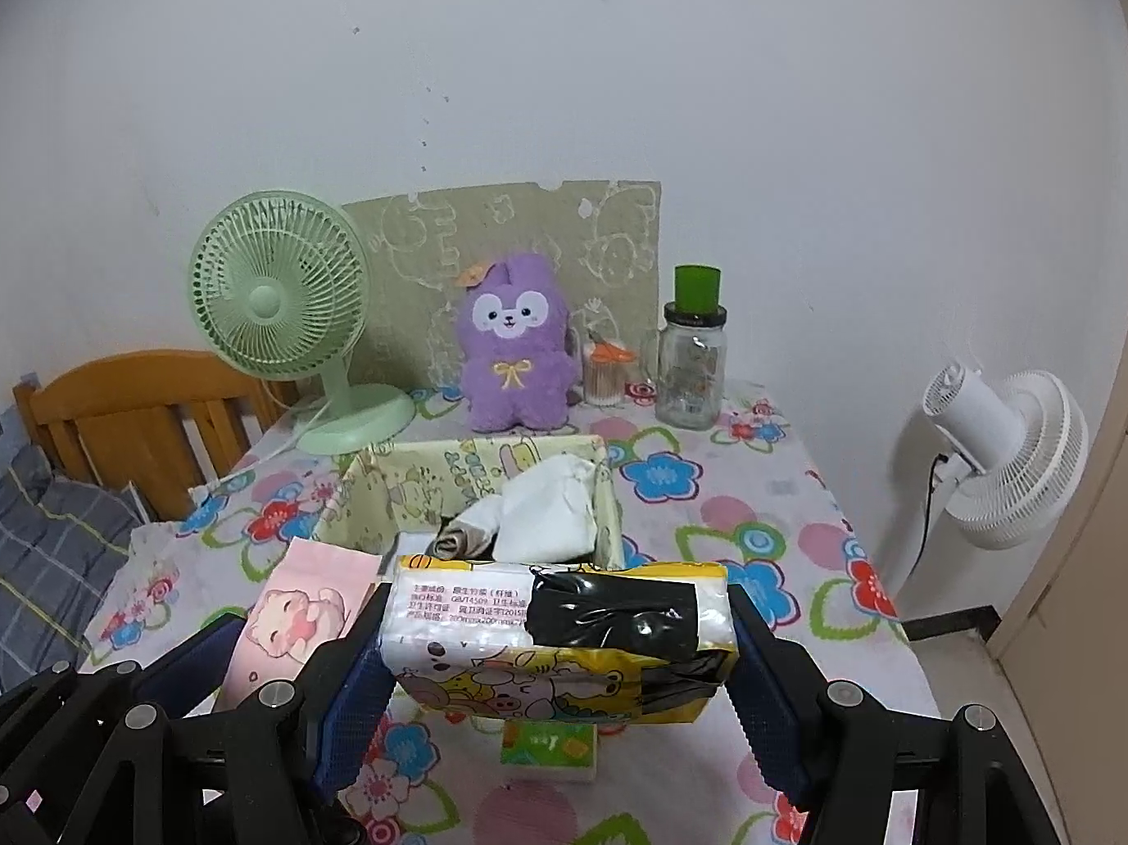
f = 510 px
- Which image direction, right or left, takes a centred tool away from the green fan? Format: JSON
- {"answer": "right"}
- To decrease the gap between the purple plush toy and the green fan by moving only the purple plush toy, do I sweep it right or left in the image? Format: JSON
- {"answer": "left"}
